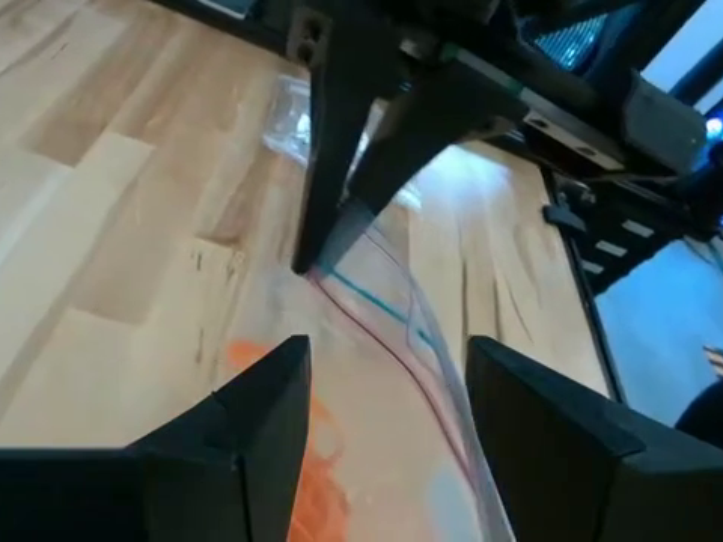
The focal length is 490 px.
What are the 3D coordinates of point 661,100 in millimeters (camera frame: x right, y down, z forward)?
(89, -51, 150)

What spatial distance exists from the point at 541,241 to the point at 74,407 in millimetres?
455

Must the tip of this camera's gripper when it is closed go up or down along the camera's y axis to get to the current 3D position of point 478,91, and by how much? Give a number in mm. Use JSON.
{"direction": "up", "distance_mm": 73}

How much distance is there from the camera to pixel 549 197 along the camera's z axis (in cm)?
59.9

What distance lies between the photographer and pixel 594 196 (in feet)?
2.141

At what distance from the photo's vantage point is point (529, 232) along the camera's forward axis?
1.738ft

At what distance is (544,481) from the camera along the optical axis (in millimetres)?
68

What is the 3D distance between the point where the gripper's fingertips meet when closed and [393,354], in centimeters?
24.2

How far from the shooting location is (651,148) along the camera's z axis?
15.1 centimetres

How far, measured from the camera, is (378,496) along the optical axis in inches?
10.95

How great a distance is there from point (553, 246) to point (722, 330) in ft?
6.446

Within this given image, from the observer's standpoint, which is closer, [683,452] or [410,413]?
[683,452]

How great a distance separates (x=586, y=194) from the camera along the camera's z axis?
65.3 centimetres

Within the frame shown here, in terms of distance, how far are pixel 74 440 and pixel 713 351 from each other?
223.3 cm

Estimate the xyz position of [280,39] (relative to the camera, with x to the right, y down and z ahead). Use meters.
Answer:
(-0.090, -0.256, 0.537)

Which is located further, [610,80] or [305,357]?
[610,80]

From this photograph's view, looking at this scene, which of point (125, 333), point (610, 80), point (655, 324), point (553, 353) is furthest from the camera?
point (655, 324)

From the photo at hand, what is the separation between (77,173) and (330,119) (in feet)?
0.874

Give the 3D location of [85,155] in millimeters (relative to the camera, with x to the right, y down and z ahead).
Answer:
(-202, -84, 342)

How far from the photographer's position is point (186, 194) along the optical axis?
0.360 metres

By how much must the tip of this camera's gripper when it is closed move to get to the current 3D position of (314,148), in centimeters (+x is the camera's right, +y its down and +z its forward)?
(-1.9, -6.0, 4.7)

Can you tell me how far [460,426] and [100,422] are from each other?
0.730 feet

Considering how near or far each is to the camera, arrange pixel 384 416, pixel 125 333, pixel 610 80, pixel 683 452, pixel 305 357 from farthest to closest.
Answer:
pixel 384 416 → pixel 125 333 → pixel 610 80 → pixel 305 357 → pixel 683 452

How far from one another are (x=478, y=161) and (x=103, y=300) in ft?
1.465

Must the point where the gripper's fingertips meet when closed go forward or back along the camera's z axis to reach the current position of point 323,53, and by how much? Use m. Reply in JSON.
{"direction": "forward", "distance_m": 0.031}

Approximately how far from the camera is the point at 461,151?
1.919 feet

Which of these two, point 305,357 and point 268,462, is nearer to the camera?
point 268,462
